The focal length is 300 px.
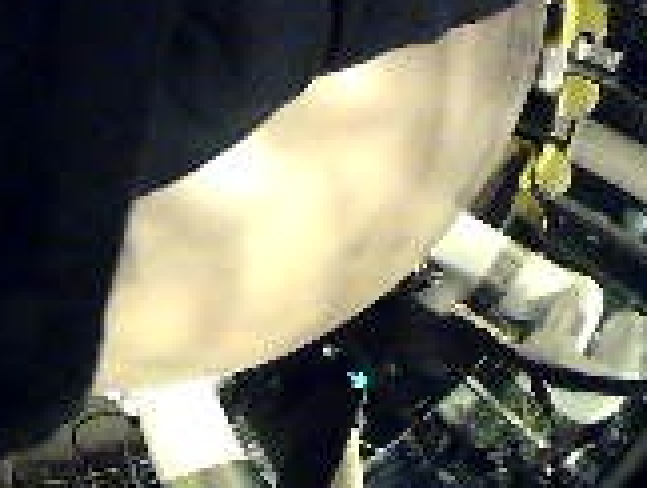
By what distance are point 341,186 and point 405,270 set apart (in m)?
0.202

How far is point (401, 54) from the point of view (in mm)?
160

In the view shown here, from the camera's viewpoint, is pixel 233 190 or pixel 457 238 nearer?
pixel 233 190

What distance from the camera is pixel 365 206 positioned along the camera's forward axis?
0.225 metres

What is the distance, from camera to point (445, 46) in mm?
186

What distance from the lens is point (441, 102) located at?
0.219 m

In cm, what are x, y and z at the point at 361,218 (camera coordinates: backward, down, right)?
(-23.2, -1.8, 2.8)

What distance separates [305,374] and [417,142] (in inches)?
16.06

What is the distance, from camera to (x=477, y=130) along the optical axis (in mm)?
298

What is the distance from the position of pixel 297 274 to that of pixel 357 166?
0.085m

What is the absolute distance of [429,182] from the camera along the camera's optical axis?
276mm

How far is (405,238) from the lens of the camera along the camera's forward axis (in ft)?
1.015

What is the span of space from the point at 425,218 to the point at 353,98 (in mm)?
190

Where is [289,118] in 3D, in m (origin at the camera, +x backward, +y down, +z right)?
(-0.135, -0.058, -0.014)

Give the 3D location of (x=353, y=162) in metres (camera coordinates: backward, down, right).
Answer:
(-0.186, -0.048, 0.019)

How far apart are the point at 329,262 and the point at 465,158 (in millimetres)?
185

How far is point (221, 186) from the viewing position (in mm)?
134

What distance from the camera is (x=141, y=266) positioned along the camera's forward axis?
135mm

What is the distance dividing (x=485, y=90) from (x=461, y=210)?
6.15 inches
